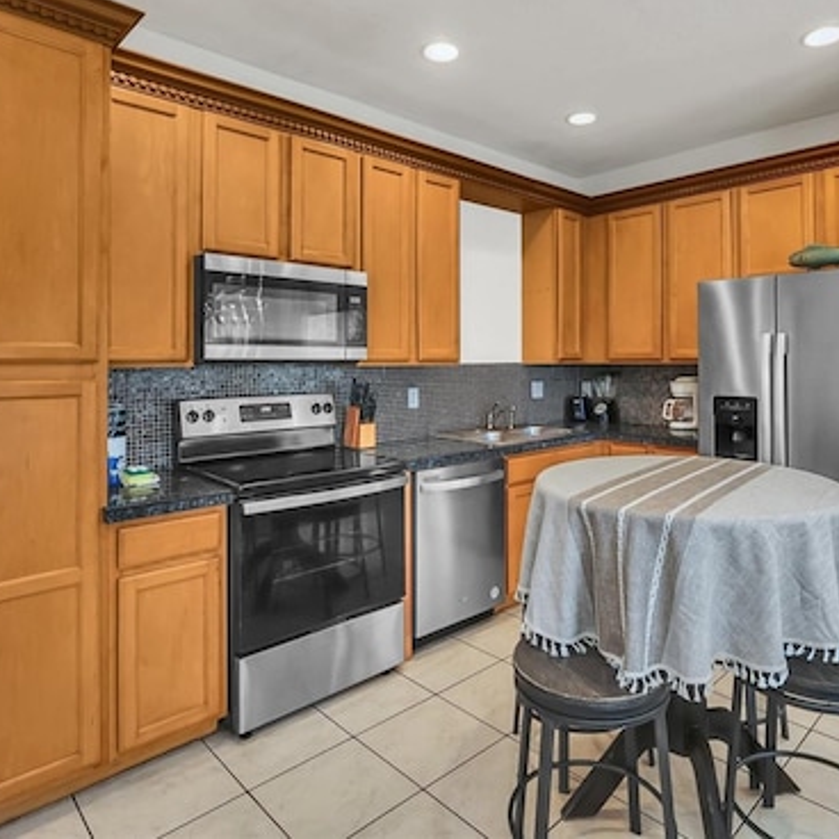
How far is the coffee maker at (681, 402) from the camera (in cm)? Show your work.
Opposite edges: (679, 375), (679, 430)
True size ≈ 35.2 cm
Size in pixels = 430 - 375 = 55 px
Focal length ≈ 630 px
Distance = focal length · true size / size in pixels = 630 · 35.2 / 55 = 403.2 cm
